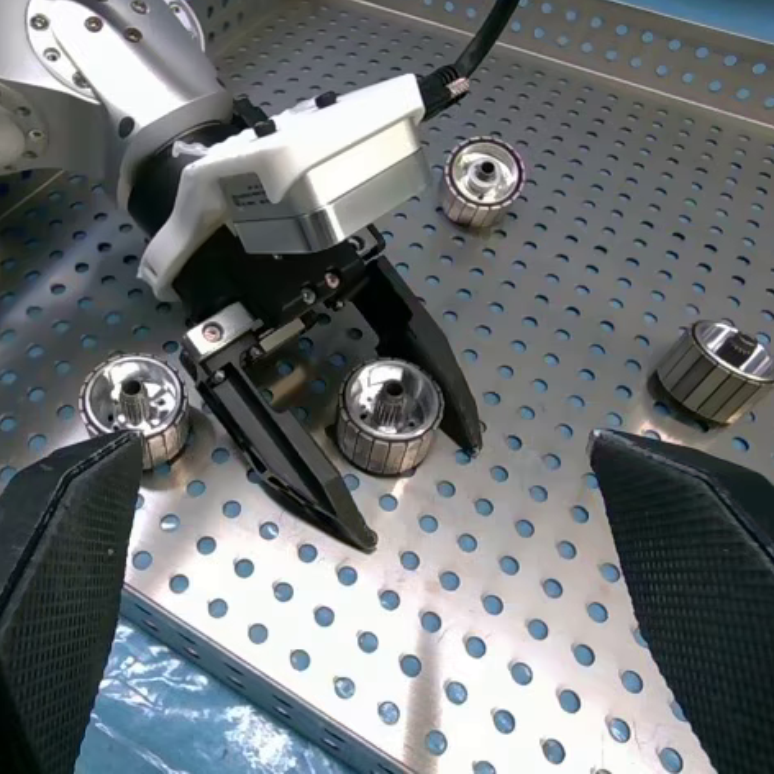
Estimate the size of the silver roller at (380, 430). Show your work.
Physical span: about 4.1 cm
Opposite edges: (364, 470), (409, 363)
Span in pixels = sqrt((409 - 364)^2 + (470 - 363)^2) = 116 px
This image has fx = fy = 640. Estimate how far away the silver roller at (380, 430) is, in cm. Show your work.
Depth = focal length * physical span / span in pixels = 640 * 4.1 / 116 = 22.6 cm
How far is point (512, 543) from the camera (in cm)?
21.4
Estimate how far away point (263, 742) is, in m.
0.17
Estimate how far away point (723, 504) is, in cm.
7.3
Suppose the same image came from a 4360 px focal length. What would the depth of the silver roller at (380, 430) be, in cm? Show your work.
Depth = focal length * physical span / span in pixels = 4360 * 4.1 / 116 = 154.1 cm
